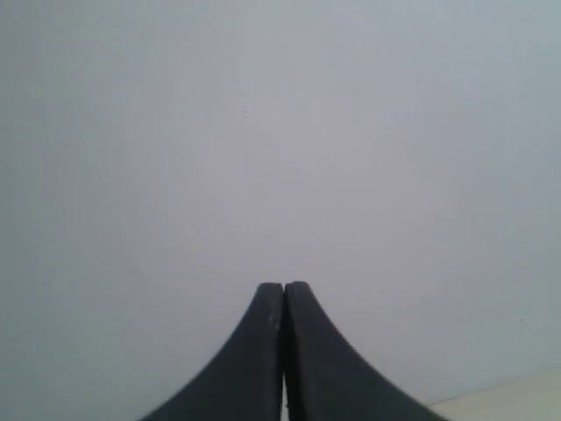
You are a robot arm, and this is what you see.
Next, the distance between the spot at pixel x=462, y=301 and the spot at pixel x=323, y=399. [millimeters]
569 mm

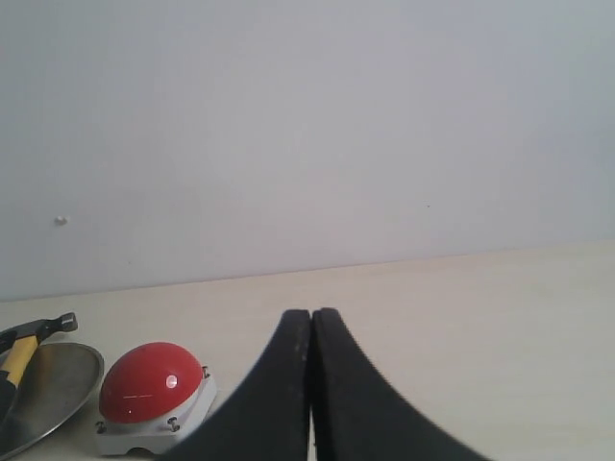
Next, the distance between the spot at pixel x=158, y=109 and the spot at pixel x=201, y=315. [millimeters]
277 mm

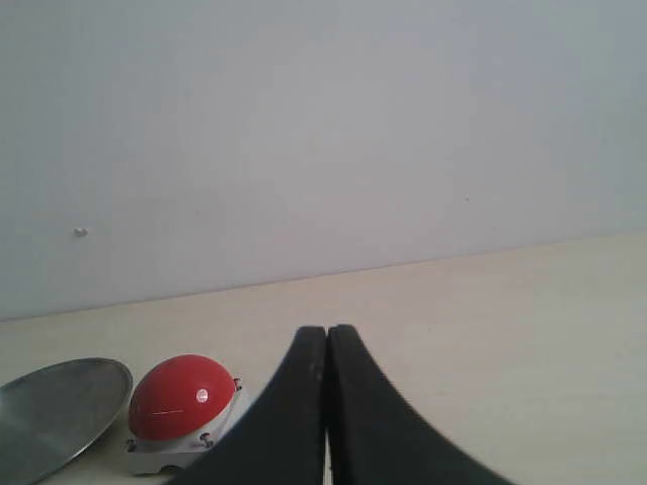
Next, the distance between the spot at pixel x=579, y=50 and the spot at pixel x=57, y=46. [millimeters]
611 mm

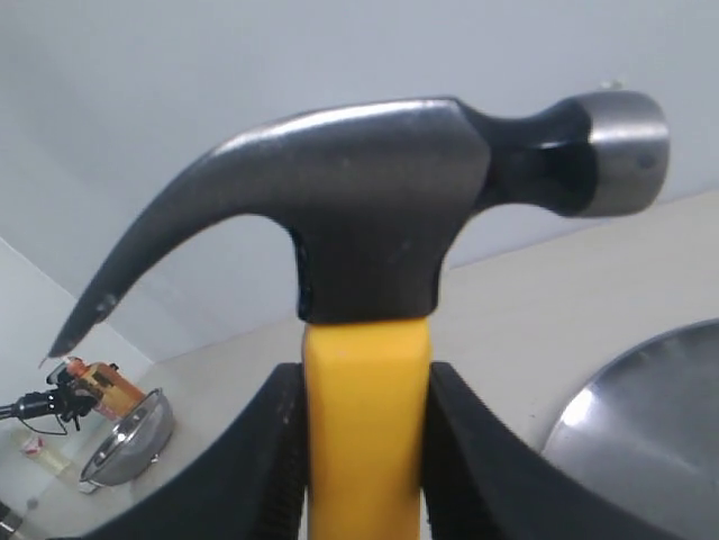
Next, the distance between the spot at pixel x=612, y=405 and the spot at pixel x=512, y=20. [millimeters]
287 mm

